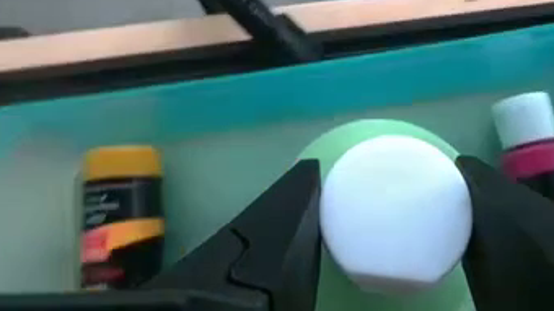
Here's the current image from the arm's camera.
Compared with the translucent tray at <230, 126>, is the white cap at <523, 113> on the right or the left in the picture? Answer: Right.
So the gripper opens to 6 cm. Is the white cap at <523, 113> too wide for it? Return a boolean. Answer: False
